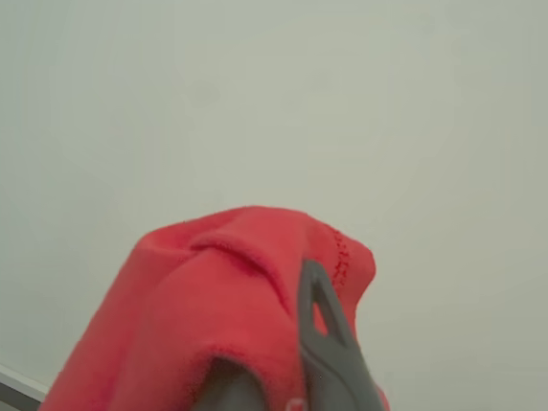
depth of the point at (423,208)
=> 582mm
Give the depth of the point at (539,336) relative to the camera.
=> 563mm
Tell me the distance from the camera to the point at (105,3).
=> 655mm
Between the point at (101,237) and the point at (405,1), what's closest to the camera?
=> The point at (405,1)
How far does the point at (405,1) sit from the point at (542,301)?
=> 402mm
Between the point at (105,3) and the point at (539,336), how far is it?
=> 715mm
